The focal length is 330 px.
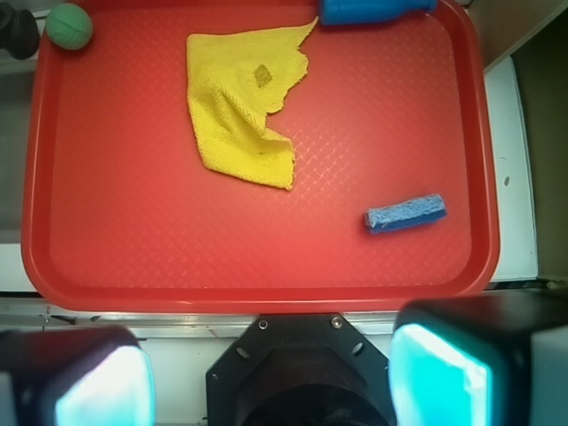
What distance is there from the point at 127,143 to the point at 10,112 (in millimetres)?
141

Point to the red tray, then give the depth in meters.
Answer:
[270,261], 0.309 meters

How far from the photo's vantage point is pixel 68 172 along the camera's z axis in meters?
0.307

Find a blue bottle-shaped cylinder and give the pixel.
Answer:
(375,4)

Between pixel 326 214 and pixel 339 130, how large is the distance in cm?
8.4

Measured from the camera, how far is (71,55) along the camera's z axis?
31.7 centimetres

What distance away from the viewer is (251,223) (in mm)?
312

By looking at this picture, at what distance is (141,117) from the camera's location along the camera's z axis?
0.316 meters

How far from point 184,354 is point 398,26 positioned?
393 millimetres

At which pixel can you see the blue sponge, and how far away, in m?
(405, 213), 0.300 m

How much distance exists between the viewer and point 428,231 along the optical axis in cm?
32.0

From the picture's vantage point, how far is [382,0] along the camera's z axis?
31.4 cm

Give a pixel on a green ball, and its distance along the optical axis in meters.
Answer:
[70,24], 0.292 meters

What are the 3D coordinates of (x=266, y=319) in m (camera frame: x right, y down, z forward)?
(-0.015, 0.094, 0.289)

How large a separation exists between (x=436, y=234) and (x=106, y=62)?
1.223ft

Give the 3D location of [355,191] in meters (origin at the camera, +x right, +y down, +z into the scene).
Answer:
(0.070, -0.021, 0.320)

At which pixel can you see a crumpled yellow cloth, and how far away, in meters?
(242, 102), 0.307 meters

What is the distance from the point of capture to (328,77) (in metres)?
0.327

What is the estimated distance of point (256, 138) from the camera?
0.312m
